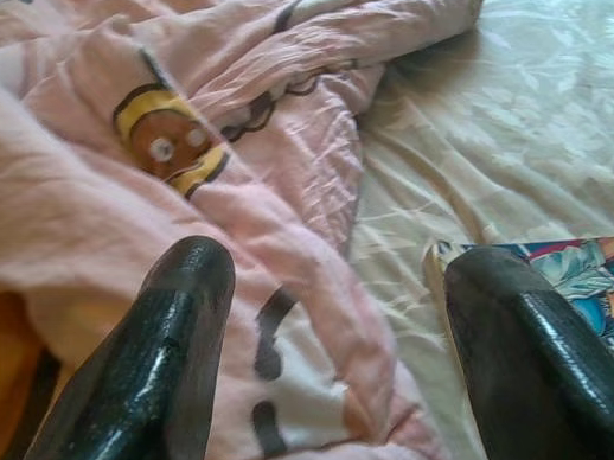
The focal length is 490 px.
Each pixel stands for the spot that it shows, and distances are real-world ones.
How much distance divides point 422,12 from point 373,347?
338mm

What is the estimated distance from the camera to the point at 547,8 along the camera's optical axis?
0.641m

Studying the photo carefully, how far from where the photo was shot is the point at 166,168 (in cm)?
25.2

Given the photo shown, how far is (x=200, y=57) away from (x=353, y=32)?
0.120 m

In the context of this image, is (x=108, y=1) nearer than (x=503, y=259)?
No

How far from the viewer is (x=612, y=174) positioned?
403 millimetres

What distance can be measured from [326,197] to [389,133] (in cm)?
13.2

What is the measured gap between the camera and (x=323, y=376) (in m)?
0.190

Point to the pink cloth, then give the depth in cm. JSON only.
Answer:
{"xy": [160, 136], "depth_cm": 25.8}

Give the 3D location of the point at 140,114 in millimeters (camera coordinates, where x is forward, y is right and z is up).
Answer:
(260, -91, 63)

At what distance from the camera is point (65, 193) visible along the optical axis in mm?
199

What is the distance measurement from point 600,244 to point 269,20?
28.8 centimetres

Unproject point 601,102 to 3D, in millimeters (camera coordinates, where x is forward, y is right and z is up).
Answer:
(489, 303, 131)

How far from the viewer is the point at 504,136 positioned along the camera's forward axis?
0.421 metres

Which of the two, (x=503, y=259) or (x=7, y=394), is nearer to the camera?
(x=503, y=259)

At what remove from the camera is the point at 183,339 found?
6.5 centimetres

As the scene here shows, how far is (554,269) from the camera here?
313 millimetres

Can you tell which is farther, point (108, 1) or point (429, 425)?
point (108, 1)
